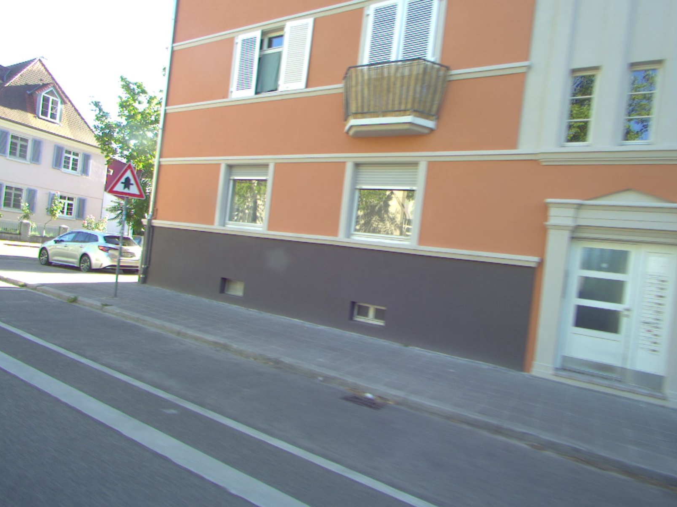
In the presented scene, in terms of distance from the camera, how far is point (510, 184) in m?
7.13

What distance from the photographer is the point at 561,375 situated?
651cm

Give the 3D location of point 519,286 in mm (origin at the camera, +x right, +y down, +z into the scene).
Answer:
(2963, 526, 6916)

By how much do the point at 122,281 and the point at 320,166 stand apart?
7156 millimetres

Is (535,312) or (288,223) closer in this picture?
(535,312)

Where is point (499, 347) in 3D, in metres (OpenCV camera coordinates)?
(2.67, 1.51, 6.99)

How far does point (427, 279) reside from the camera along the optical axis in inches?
303

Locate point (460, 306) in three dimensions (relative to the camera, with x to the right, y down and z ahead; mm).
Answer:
(2125, 892, 7338)

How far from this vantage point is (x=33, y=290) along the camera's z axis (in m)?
9.59

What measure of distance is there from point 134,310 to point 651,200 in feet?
29.9

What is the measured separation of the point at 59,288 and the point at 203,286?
3.32 metres

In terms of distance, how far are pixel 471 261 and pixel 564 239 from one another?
4.72ft

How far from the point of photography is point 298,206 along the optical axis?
9263 mm

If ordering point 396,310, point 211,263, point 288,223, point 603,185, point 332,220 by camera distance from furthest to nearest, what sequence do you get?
point 211,263
point 288,223
point 332,220
point 396,310
point 603,185

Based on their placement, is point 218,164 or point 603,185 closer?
point 603,185

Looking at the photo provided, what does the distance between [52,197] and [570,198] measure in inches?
1229

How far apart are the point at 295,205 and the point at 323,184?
0.82 meters

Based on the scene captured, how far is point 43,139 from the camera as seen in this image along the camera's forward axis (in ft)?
88.6

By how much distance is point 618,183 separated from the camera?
6.42 m

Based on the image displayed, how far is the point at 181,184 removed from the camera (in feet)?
36.8

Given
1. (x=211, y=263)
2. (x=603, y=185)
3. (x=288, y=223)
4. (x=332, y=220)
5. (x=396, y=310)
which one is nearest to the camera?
(x=603, y=185)

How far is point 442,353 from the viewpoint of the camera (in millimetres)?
7430

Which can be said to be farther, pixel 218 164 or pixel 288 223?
pixel 218 164
